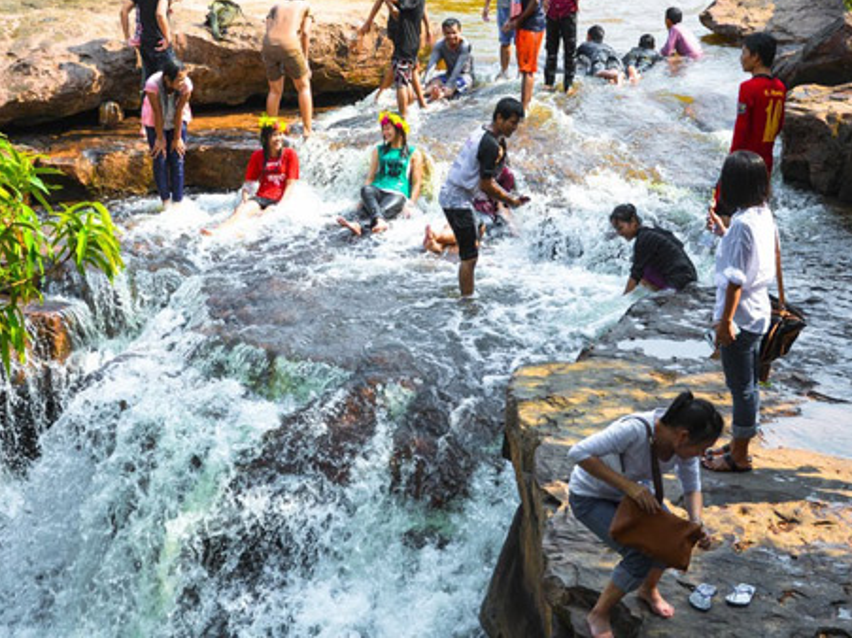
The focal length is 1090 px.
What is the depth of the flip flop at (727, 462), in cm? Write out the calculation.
Edges: (702, 463), (750, 463)
Physical size: about 24.0 cm
Size in the image = 750 - 702 = 48 px
Distance = focal length * physical size / size in the image = 1090 * 24.0 / 48 = 545.0 cm
